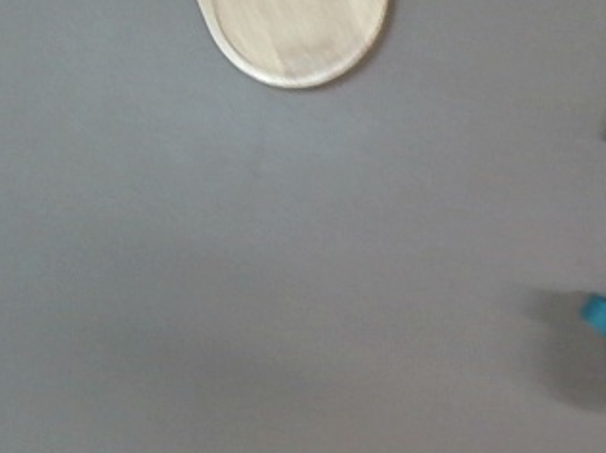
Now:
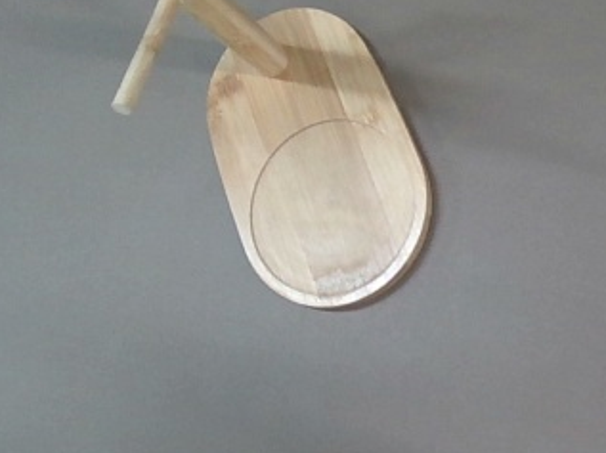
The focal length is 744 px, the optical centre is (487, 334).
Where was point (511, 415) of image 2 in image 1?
[463, 185]
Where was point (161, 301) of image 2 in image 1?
[124, 79]
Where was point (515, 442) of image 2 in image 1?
[466, 208]
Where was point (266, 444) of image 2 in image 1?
[239, 214]
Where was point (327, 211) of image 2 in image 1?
out of view
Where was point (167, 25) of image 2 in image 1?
out of view
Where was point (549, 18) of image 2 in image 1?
out of view
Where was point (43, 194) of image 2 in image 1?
out of view
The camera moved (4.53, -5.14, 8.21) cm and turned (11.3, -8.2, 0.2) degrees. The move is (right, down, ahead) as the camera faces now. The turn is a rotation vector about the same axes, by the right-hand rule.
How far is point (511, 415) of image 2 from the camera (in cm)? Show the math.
In image 1: (463, 185)
Lens distortion: small
Without the rotation = (463, 185) rotated by (-11.3, 8.2, -0.2) degrees = (569, 333)
Shift in y = 333 − 415 = -82 px
Pixels from centre = 333 − 334 = -1 px
Depth = (focal length × move down − pixels from centre × move ahead) / shift = (744 × (-5.14) − (-1) × 8.21) / (-82) = (-3824.16 − (-8.21)) / (-82) = -3815.95 / (-82) = 46.5 cm
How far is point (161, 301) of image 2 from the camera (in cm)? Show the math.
In image 1: (124, 79)
Lens distortion: small
Without the rotation = (124, 79) rotated by (-11.3, 8.2, -0.2) degrees = (260, 245)
Shift in x = 260 − 161 = 99 px
Pixels from centre = 260 − 487 = -227 px
Depth = (focal length × move right − pixels from centre × move ahead) / shift = (744 × 4.53 − (-227) × 8.21) / 99 = (3370.32 − (-1863.67)) / 99 = 5233.99 / 99 = 52.9 cm
